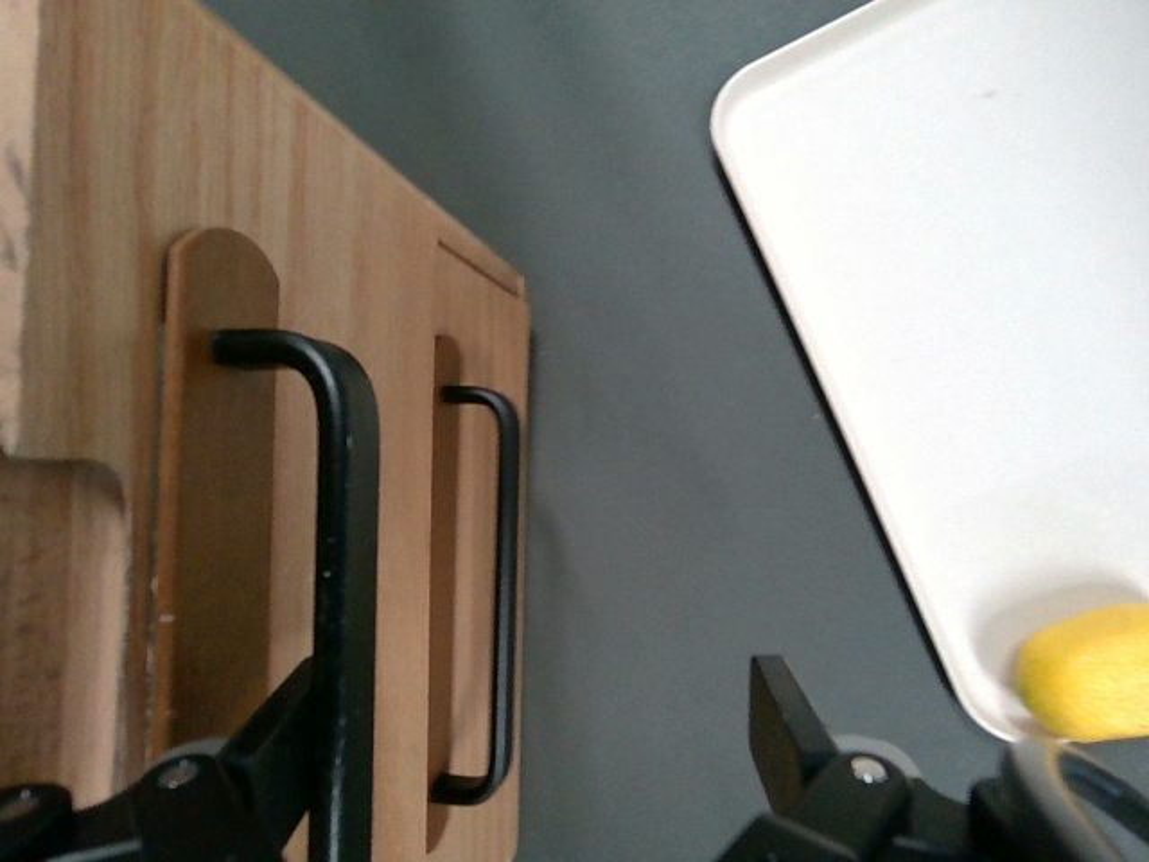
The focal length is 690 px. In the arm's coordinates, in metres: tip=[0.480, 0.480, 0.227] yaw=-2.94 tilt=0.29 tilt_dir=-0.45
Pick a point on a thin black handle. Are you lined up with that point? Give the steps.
Thin black handle: at (336, 378)
Where the gripper would land: (667, 542)
Gap right in the picture ≈ -0.034 m
Gap up in the picture ≈ 0.064 m
Picture right, in the arm's axes = (cos(yaw), sin(yaw)) = (cos(-2.94), sin(-2.94)) = (-0.980, -0.200)
Picture up, in the arm's axes = (-sin(yaw), cos(yaw)) = (0.200, -0.980)
Move = gap right * picture right + gap up * picture up = -0.034 * (-0.980, -0.200) + 0.064 * (0.200, -0.980) = (0.046, -0.056) m
Target = tip + move = (0.480, 0.480) + (0.046, -0.056) = (0.526, 0.424) m
Length of the move = sqrt(0.046^2 + (-0.056)^2) = 0.072 m
Lined up (within 0.02 m)? 0.072 >= 0.02, so no
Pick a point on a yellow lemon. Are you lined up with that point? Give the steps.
Yellow lemon: at (1083, 668)
Where the gripper would land: (667, 542)
Gap right in the picture ≈ 0.189 m
Gap up in the picture ≈ -0.049 m
Picture right, in the arm's axes = (cos(yaw), sin(yaw)) = (cos(-2.94), sin(-2.94)) = (-0.980, -0.200)
Picture up, in the arm's axes = (-sin(yaw), cos(yaw)) = (0.200, -0.980)
Move = gap right * picture right + gap up * picture up = 0.189 * (-0.980, -0.200) + (-0.049) * (0.200, -0.980) = (-0.195, 0.010) m
Target = tip + move = (0.480, 0.480) + (-0.195, 0.010) = (0.285, 0.490) m
Length of the move = sqrt((-0.195)^2 + 0.010^2) = 0.195 m
Lined up (within 0.02 m)? 0.195 >= 0.02, so no
